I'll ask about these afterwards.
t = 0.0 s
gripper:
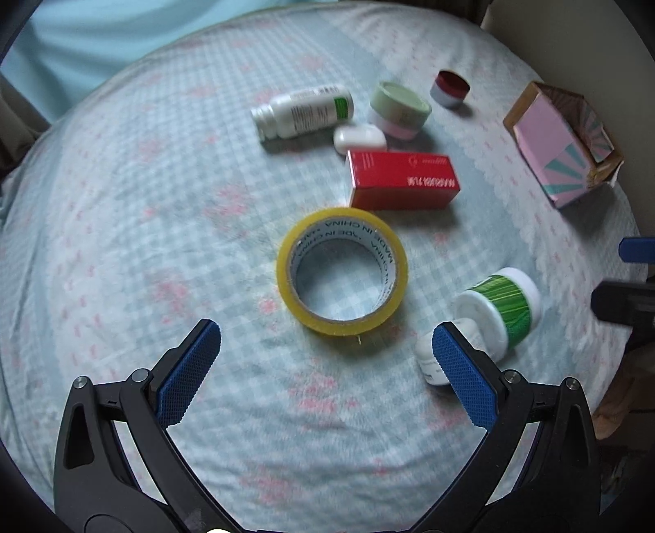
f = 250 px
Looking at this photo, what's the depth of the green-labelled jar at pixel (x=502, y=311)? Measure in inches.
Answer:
From where the picture was taken, the green-labelled jar at pixel (x=502, y=311) is about 5.9 in away.
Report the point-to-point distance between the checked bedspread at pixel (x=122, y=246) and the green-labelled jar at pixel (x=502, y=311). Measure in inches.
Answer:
Straight-line distance, the checked bedspread at pixel (x=122, y=246) to the green-labelled jar at pixel (x=502, y=311): 14.2 in.
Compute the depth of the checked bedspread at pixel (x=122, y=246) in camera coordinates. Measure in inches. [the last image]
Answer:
The checked bedspread at pixel (x=122, y=246) has a depth from the camera of 8.0 in.
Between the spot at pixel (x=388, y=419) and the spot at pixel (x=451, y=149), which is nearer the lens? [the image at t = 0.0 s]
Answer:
In the depth comparison of the spot at pixel (x=451, y=149) and the spot at pixel (x=388, y=419), the closer one is the spot at pixel (x=388, y=419).
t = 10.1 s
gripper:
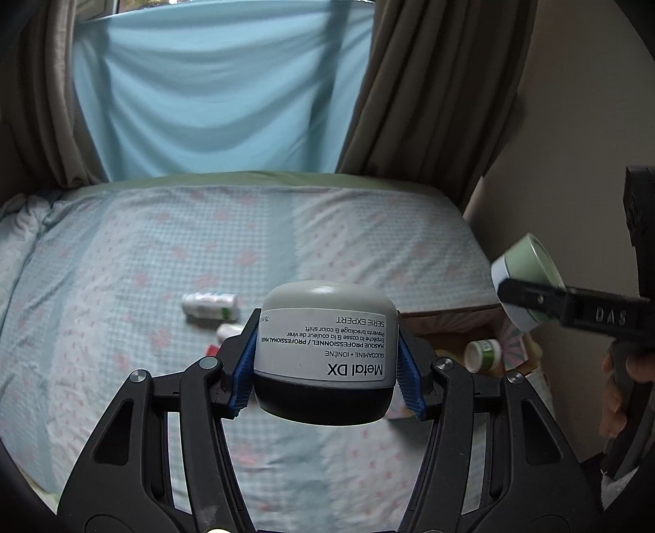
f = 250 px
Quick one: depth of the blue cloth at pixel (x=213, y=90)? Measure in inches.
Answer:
From where the picture was taken, the blue cloth at pixel (x=213, y=90) is about 26.2 in away.
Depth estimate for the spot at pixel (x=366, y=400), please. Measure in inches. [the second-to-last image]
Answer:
The camera is separated from the spot at pixel (x=366, y=400) by 7.4 in.
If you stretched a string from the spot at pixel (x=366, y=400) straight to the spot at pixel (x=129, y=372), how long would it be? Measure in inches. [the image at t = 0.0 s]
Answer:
The spot at pixel (x=366, y=400) and the spot at pixel (x=129, y=372) are 9.0 in apart.
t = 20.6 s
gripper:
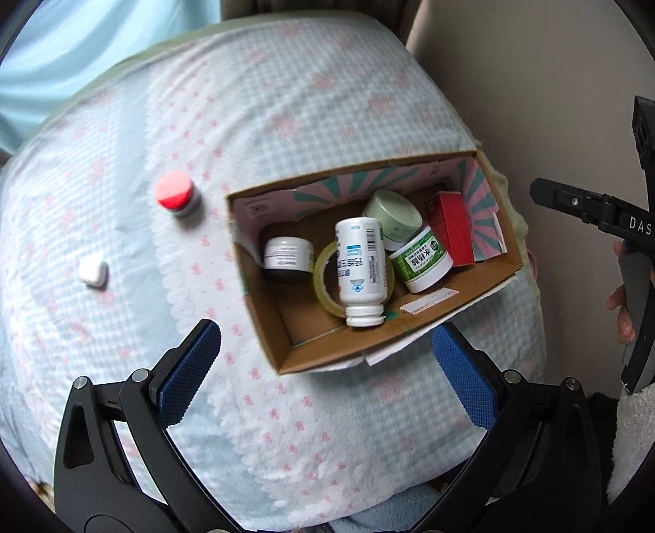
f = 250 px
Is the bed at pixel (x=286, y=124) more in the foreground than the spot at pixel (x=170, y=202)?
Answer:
no
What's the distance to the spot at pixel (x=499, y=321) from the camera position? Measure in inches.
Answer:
From the viewpoint of this photo, the spot at pixel (x=499, y=321) is 13.3 in away.
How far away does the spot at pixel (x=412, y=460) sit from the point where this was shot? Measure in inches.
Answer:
The camera is separated from the spot at pixel (x=412, y=460) by 10.6 in.
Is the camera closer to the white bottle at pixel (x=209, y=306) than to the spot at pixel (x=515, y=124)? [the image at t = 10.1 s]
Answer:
yes
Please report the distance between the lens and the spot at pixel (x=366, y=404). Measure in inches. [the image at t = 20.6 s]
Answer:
From the lens, the spot at pixel (x=366, y=404) is about 11.3 in away.
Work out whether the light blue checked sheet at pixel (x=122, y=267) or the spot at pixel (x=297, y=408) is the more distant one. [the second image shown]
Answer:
Checking the light blue checked sheet at pixel (x=122, y=267) against the spot at pixel (x=297, y=408), the farther from the camera turns out to be the light blue checked sheet at pixel (x=122, y=267).
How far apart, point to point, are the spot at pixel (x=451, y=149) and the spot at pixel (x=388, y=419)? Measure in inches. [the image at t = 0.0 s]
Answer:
The 3D distance between the spot at pixel (x=451, y=149) and the spot at pixel (x=388, y=419) comes to 12.6 in.
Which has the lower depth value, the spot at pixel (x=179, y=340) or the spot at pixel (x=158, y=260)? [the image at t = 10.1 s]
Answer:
Of the spot at pixel (x=179, y=340) and the spot at pixel (x=158, y=260), the lower depth value goes to the spot at pixel (x=179, y=340).
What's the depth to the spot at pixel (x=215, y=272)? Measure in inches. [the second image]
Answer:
The spot at pixel (x=215, y=272) is at a depth of 20.3 in.
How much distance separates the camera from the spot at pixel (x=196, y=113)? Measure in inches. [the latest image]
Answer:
Measured from the camera, the spot at pixel (x=196, y=113) is 13.1 in away.
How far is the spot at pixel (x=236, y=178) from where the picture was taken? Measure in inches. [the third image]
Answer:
The z-distance from the camera to the spot at pixel (x=236, y=178) is 12.7 in.
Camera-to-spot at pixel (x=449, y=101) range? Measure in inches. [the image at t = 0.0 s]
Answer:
The spot at pixel (x=449, y=101) sits 11.3 in from the camera.
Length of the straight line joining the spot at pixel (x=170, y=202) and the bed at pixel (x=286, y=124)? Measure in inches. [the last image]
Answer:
The straight-line distance between the spot at pixel (x=170, y=202) and the bed at pixel (x=286, y=124) is 8.4 in.
